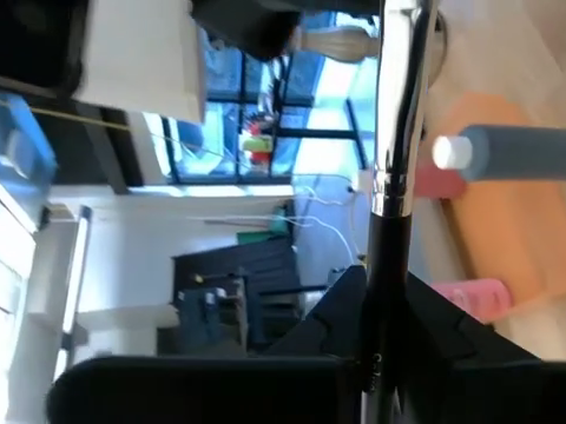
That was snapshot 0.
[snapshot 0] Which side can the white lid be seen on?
right

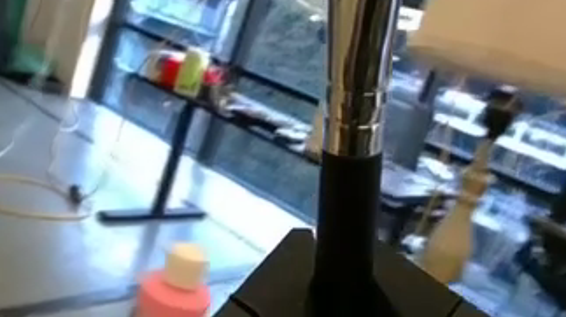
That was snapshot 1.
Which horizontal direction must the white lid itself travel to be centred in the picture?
right

